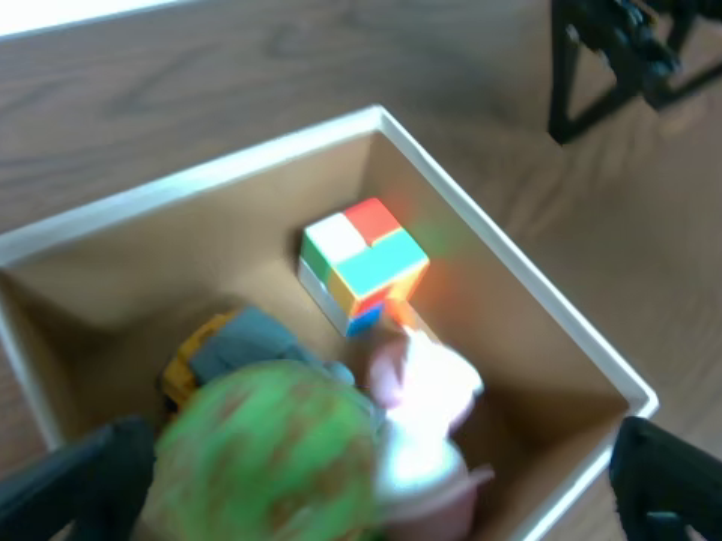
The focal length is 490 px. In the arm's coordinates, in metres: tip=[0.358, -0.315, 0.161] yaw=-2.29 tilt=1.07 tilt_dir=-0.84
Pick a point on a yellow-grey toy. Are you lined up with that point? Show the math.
Yellow-grey toy: at (212, 349)
Going straight down, the gripper lands at: (293, 538)
Offset right in the image: about -0.046 m
Offset up in the image: about 0.062 m
Image right, in the arm's axes = (cos(yaw), sin(yaw)) = (cos(-2.29), sin(-2.29)) = (-0.659, -0.752)
Image up, in the arm's axes = (-sin(yaw), cos(yaw)) = (0.752, -0.659)
Move = offset right * image right + offset up * image up = -0.046 * (-0.659, -0.752) + 0.062 * (0.752, -0.659) = (0.077, -0.006) m
Target = tip + move = (0.358, -0.315) + (0.077, -0.006) = (0.435, -0.321) m
Length of the move = sqrt(0.077^2 + (-0.006)^2) = 0.077 m
Lined up (within 0.02 m)? 0.077 >= 0.02, so no
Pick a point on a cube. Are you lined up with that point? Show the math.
Cube: at (363, 259)
Going straight down, the gripper lands at: (293, 538)
Offset right in the image: about 0.018 m
Offset up in the image: about 0.126 m
Image right, in the arm's axes = (cos(yaw), sin(yaw)) = (cos(-2.29), sin(-2.29)) = (-0.659, -0.752)
Image up, in the arm's axes = (-sin(yaw), cos(yaw)) = (0.752, -0.659)
Move = offset right * image right + offset up * image up = 0.018 * (-0.659, -0.752) + 0.126 * (0.752, -0.659) = (0.083, -0.097) m
Target = tip + move = (0.358, -0.315) + (0.083, -0.097) = (0.441, -0.412) m
Length of the move = sqrt(0.083^2 + (-0.097)^2) = 0.128 m
Lined up (within 0.02 m)? 0.128 >= 0.02, so no
